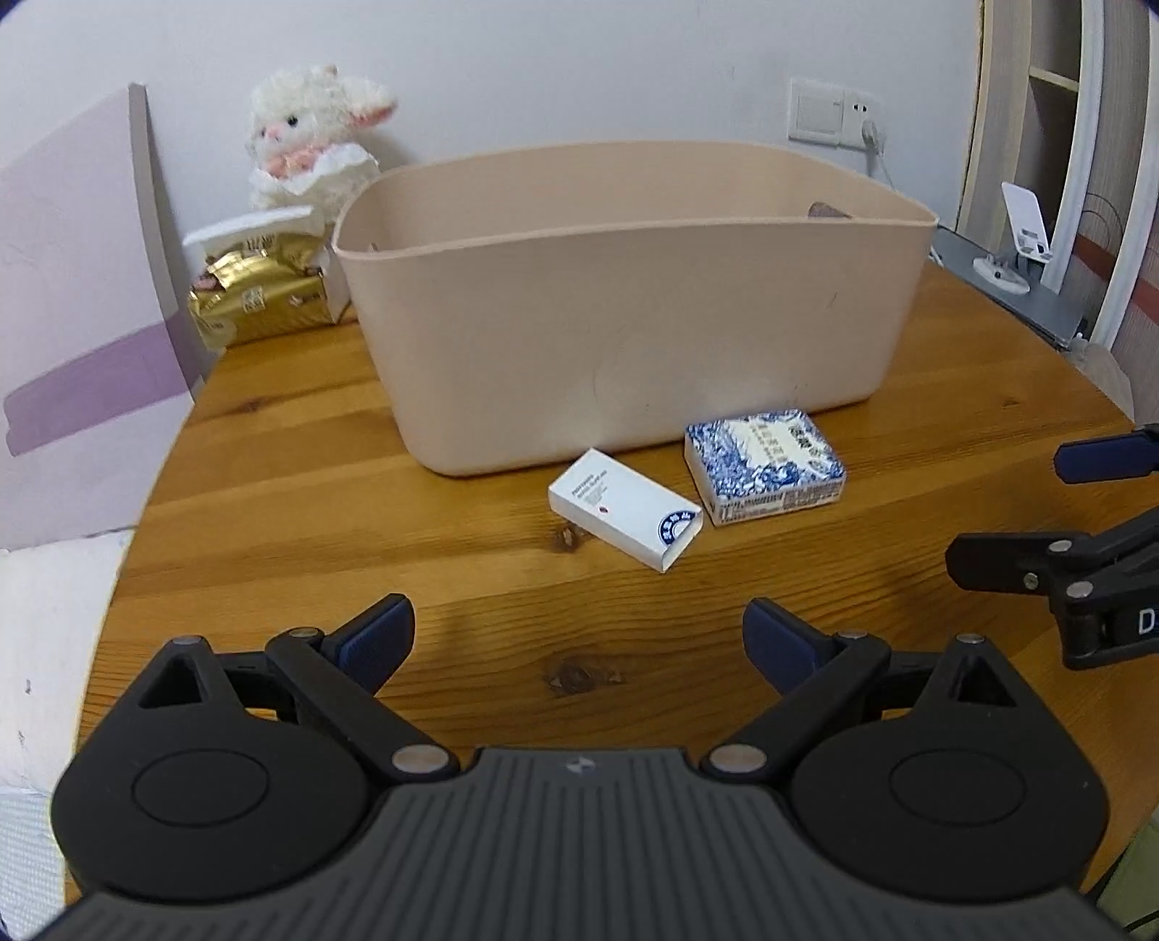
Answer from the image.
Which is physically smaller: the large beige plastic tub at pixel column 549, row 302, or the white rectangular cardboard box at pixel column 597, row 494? The white rectangular cardboard box.
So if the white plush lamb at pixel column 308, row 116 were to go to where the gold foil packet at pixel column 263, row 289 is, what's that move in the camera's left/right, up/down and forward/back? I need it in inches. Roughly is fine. Left: 0 inches, then down: 7 inches, then back: 0 inches.
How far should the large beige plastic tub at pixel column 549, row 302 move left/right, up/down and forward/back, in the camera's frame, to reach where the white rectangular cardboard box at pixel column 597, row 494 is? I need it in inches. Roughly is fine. Right: 1 inch, then down: 3 inches, then forward: 2 inches.
